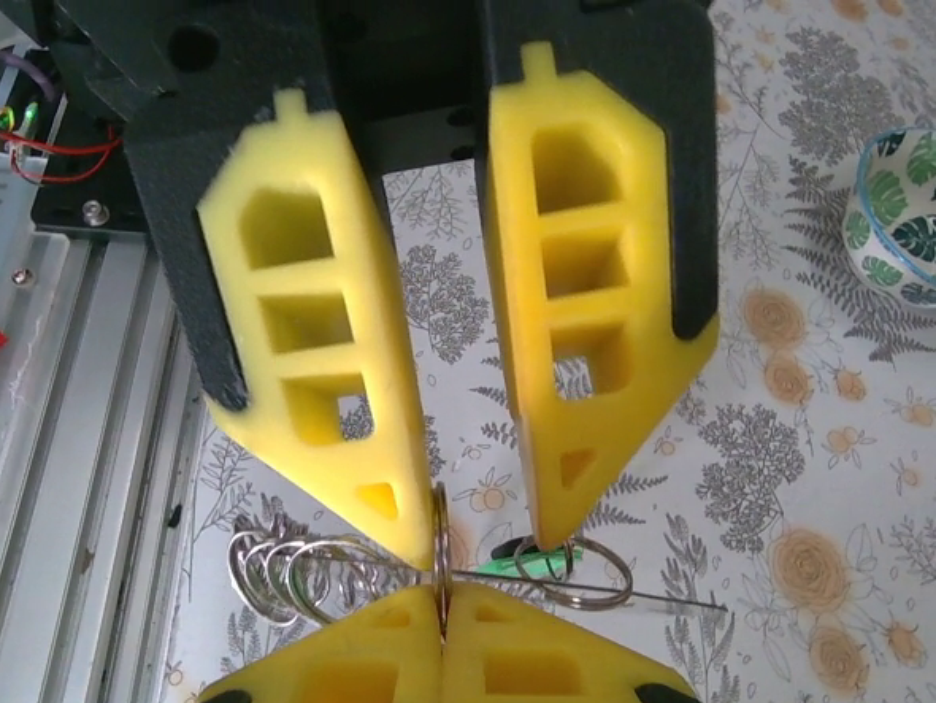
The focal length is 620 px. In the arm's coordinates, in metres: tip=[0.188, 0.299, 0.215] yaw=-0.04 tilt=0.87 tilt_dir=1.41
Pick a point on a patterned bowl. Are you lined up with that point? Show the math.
Patterned bowl: pixel (878, 238)
Going straight down, the gripper lands at: (373, 643)
Error right in the picture ≈ 0.270 m
Error up in the picture ≈ 0.201 m
Picture right, in the arm's axes = (cos(yaw), sin(yaw)) = (cos(-0.04), sin(-0.04)) = (0.999, -0.040)
Picture up, in the arm's axes = (-sin(yaw), cos(yaw)) = (0.040, 0.999)
Move = error right · picture right + error up · picture up = 0.270 · (0.999, -0.040) + 0.201 · (0.040, 0.999) = (0.278, 0.190) m
New position = tip + move = (0.188, 0.299) + (0.278, 0.190) = (0.466, 0.489) m
Length of the move = √(0.278² + 0.190²) = 0.337 m
Lined up (within 0.02 m)? 0.337 ≥ 0.02, so no
